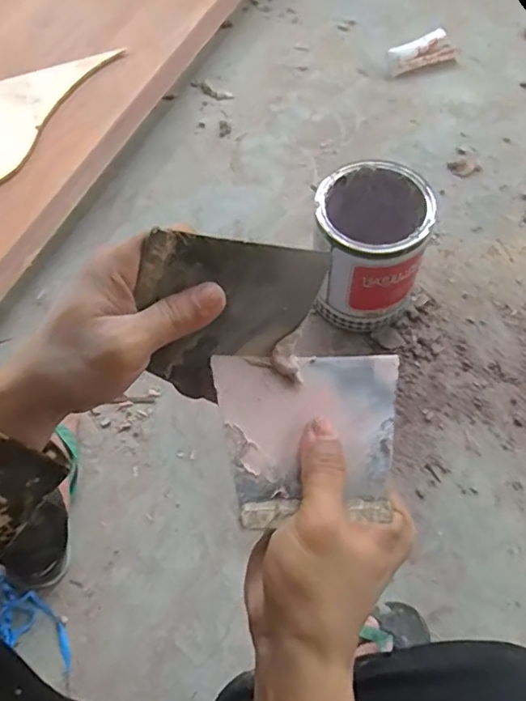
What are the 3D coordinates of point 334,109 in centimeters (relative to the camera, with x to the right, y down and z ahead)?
(13.7, -46.0, 106.8)

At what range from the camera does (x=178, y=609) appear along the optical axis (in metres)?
0.73

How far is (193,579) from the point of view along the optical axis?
0.75 meters

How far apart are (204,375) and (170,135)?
0.83 metres

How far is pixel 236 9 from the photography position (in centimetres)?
114.3

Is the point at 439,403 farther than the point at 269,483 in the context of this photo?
Yes

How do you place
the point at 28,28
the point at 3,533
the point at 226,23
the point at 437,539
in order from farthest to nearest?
1. the point at 226,23
2. the point at 28,28
3. the point at 437,539
4. the point at 3,533

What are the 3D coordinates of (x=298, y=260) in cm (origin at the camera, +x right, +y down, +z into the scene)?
(1.9, -5.0, 30.9)

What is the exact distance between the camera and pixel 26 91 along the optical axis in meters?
0.96

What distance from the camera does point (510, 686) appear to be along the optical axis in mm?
319

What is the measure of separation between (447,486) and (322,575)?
0.57 m

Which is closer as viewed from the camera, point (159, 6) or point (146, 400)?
point (146, 400)

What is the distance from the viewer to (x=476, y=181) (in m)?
0.98

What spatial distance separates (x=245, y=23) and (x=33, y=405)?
110.5cm

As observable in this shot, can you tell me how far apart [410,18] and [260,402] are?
3.733ft

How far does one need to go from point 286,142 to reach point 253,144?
6.1 centimetres

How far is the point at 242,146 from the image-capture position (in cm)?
103.4

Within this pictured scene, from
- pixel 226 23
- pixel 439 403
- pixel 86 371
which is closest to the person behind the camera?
pixel 86 371

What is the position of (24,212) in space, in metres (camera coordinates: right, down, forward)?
(-0.374, -0.217, 0.878)

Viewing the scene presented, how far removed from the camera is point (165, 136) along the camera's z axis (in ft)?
3.44

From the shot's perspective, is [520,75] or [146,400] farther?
[520,75]

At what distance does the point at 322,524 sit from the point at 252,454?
0.192ft

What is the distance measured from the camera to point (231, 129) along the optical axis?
1.06 metres
